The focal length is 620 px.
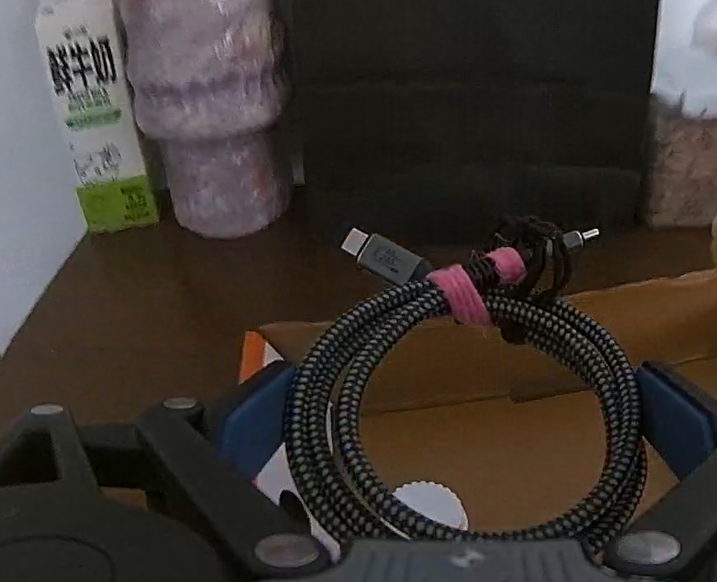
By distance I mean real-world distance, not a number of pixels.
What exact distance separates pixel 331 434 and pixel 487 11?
338 millimetres

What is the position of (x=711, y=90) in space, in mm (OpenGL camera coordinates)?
(253, 143, -374)

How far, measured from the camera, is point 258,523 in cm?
7.0

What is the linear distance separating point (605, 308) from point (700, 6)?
33.3 centimetres

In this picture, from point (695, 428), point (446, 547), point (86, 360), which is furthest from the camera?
point (86, 360)

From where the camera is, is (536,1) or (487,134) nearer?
(536,1)

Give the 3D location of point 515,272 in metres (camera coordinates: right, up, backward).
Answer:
(0.041, 0.005, -0.157)

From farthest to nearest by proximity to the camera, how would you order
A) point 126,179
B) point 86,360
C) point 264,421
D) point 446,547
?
1. point 126,179
2. point 86,360
3. point 264,421
4. point 446,547

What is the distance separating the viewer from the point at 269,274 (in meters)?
0.463

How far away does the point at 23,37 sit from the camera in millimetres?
533

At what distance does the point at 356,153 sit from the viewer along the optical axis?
0.446 metres

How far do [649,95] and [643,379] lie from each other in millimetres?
326

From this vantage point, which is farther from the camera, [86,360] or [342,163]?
[342,163]

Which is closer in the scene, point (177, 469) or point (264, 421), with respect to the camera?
point (177, 469)

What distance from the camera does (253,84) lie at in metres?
0.430

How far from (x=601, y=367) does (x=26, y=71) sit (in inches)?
25.13

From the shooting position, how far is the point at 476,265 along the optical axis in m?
0.159

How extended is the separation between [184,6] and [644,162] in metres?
0.364

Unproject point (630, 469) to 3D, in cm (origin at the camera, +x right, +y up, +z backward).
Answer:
(5.4, -3.8, -11.4)

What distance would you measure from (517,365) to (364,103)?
0.215 meters

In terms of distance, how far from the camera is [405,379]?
1.087 feet

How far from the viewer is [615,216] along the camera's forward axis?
442 mm

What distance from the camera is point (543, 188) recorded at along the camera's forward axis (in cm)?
44.0
